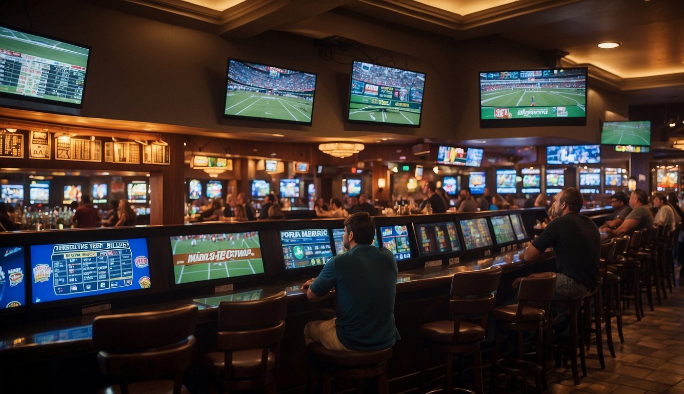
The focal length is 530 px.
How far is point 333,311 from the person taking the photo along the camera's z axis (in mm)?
3561

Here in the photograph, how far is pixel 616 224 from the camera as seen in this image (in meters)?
7.84

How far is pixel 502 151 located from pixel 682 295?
6470mm

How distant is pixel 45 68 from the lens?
17.1ft

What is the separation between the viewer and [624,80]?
11891mm

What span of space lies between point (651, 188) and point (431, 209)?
11.9 metres

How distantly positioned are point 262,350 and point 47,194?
1417cm

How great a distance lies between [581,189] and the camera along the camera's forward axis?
15.9 meters

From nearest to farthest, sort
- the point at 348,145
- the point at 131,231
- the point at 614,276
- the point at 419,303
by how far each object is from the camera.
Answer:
1. the point at 131,231
2. the point at 419,303
3. the point at 614,276
4. the point at 348,145

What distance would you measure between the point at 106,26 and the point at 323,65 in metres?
3.11

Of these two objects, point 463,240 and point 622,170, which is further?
point 622,170

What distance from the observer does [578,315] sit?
5.55 metres

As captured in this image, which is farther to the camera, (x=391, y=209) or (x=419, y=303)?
(x=391, y=209)

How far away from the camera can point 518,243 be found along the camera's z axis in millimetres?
6949

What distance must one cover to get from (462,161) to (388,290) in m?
8.25

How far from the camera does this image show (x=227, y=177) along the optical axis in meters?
15.4

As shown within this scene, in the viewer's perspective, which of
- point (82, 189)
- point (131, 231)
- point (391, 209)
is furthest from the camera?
point (82, 189)

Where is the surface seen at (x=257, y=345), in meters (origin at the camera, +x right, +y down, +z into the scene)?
(-0.44, 0.77, 2.76)

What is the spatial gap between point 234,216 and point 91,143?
3.79 meters

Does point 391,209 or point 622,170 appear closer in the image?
point 391,209

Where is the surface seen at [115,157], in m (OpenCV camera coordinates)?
(-3.12, -0.54, 7.32)

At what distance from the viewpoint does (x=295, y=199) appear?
58.4 ft

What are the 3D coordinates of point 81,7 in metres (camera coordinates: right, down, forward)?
(-2.85, -2.06, 5.80)
